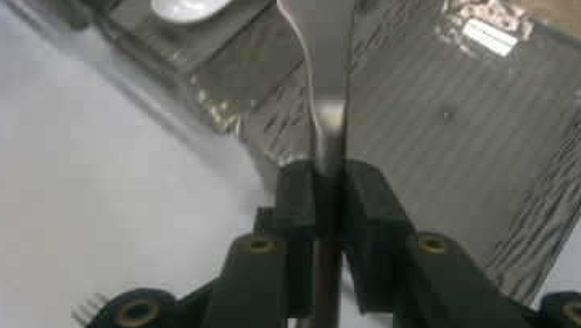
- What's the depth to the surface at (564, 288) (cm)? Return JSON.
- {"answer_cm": 20.8}
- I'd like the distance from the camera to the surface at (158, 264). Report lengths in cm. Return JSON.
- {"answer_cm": 23.5}
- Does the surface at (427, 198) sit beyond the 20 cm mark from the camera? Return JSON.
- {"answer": true}
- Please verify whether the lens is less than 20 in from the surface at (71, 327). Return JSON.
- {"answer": true}
